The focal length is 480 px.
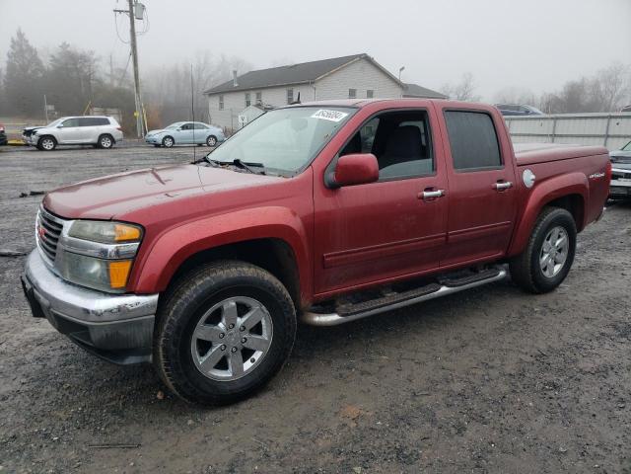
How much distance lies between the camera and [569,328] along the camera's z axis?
159 inches

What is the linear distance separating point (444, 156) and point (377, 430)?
213cm

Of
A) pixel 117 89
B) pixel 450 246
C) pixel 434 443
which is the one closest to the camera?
pixel 434 443

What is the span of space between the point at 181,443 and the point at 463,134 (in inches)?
122

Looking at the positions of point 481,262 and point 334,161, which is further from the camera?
point 481,262

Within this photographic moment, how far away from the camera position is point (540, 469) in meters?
2.42

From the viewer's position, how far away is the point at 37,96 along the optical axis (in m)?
50.0

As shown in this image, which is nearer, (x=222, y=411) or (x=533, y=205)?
(x=222, y=411)

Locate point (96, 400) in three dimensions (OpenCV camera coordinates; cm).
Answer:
(-135, 100, 296)

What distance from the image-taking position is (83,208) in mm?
2707

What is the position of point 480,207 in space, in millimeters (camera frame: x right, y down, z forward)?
(1359, -239, 3967)

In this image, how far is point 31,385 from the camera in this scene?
310cm

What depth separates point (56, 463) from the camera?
2422mm

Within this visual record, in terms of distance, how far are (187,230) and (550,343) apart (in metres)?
2.92

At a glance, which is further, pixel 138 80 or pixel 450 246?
pixel 138 80

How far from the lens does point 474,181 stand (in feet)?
12.8

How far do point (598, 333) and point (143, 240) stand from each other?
360cm

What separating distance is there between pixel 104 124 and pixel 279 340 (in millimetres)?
24084

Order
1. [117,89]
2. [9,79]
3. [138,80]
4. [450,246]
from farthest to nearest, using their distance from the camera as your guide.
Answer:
1. [9,79]
2. [117,89]
3. [138,80]
4. [450,246]

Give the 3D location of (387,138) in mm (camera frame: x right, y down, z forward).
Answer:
(564, -763, 3750)

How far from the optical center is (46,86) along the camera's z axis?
5003cm

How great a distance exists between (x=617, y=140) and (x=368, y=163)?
17.4 m

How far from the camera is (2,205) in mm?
8883
